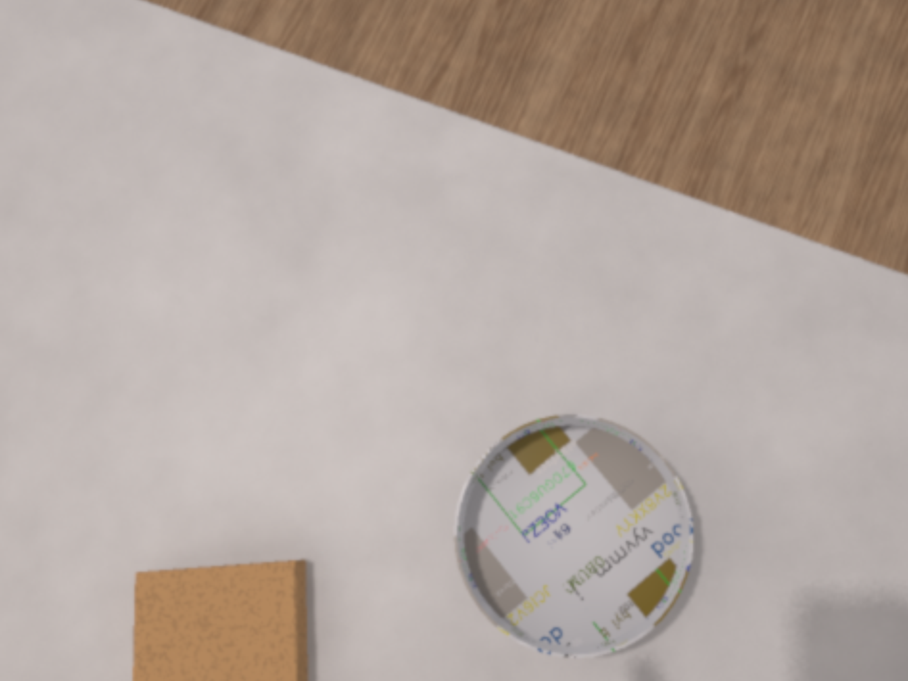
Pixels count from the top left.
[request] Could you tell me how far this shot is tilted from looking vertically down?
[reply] 16°
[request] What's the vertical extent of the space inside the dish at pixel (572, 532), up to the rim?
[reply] 0.9 in
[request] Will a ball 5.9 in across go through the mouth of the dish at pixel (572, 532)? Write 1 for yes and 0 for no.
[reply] 0
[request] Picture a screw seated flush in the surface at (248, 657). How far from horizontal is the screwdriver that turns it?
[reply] 90°
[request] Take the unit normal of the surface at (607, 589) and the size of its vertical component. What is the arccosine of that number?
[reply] 0°
